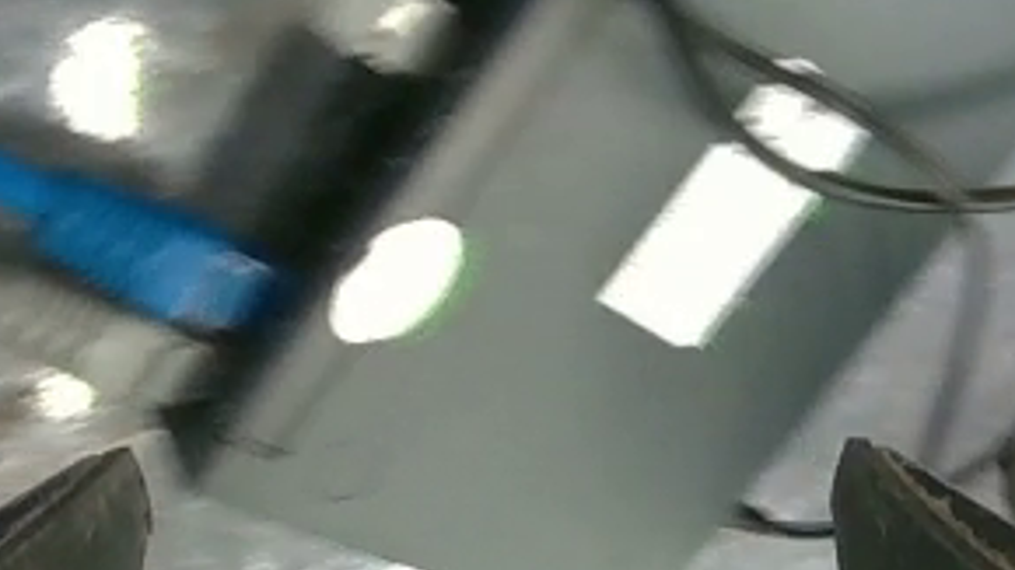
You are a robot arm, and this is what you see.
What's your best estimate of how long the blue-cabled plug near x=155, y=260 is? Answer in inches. Approximately 1.3 inches.
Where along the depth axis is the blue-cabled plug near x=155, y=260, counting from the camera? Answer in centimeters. Approximately 18.5 centimeters.
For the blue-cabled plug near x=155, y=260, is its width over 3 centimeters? No.
